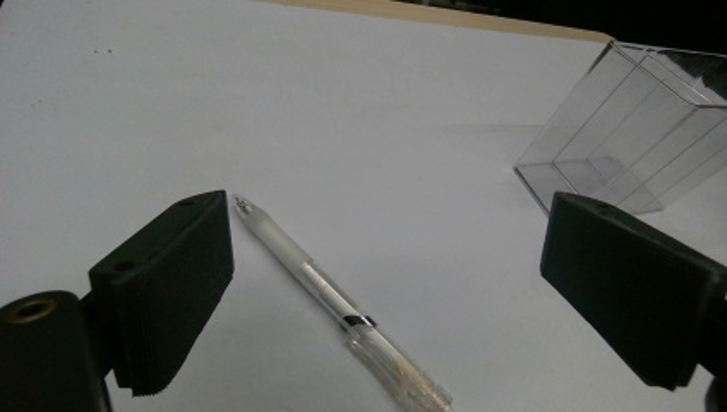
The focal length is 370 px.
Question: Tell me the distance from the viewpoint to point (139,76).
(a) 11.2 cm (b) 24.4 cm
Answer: b

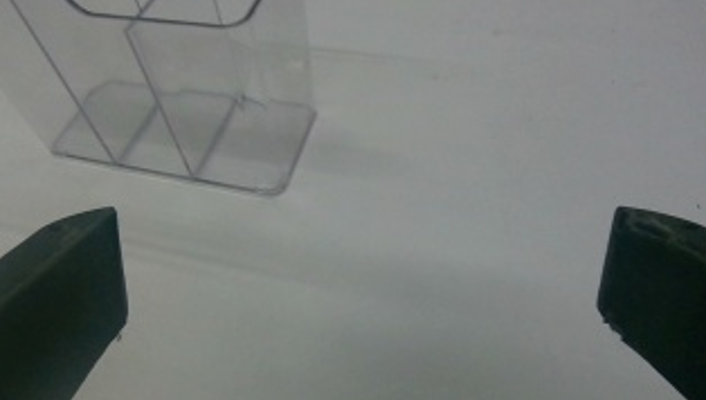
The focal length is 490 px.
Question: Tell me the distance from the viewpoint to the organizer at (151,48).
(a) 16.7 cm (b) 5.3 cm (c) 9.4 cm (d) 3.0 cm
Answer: a

